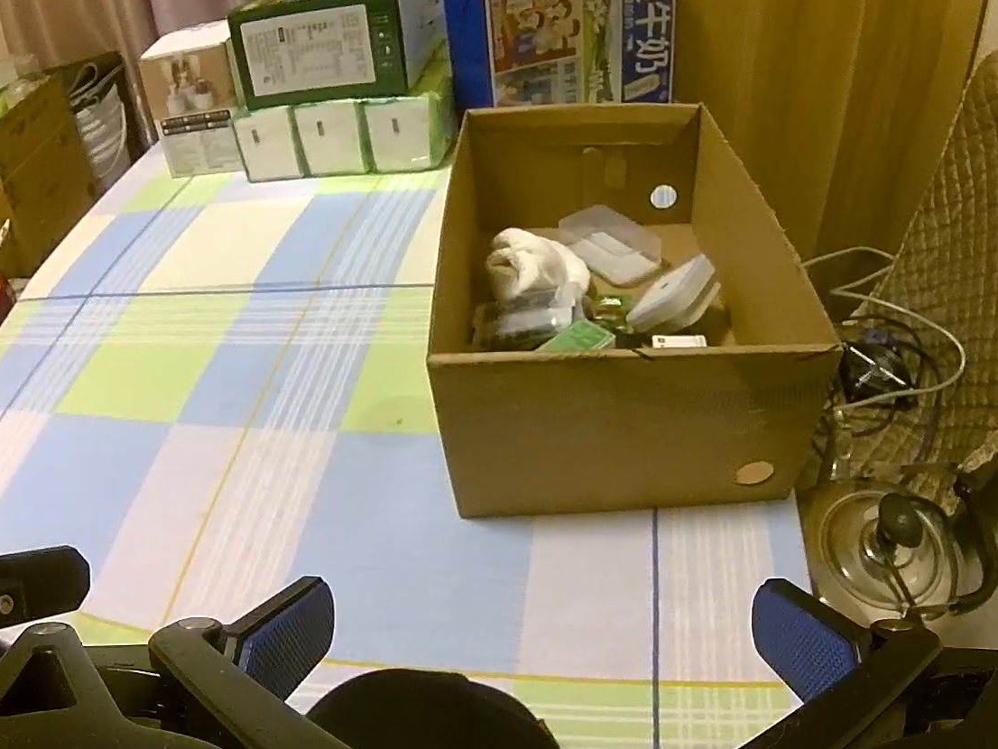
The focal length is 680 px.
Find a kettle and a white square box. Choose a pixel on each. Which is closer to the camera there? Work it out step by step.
Kettle: pixel (898, 549), depth ≈ 54.5 cm
White square box: pixel (672, 290), depth ≈ 48.6 cm
Comparison: 48.6 < 54.5
Closer to the camera: white square box
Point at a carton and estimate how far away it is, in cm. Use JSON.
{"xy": [618, 411], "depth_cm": 35.3}
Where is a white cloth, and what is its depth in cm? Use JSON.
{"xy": [532, 267], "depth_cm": 51.3}
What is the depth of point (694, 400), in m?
0.349
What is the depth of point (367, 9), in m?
0.596
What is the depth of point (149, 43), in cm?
144.2
